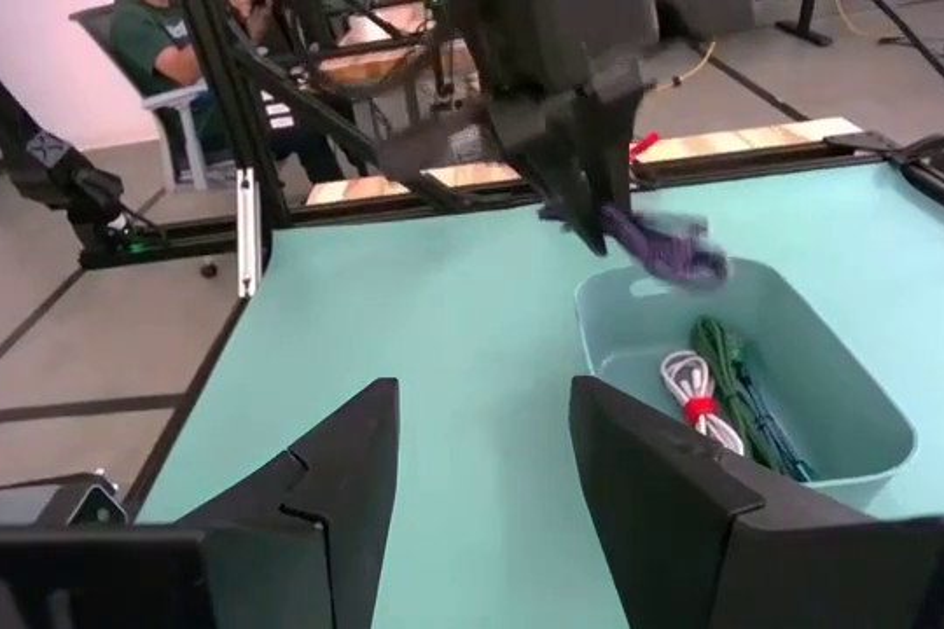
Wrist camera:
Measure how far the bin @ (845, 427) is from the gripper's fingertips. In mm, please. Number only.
311
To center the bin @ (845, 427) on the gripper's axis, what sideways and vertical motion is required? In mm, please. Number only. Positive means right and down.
[219, 122]
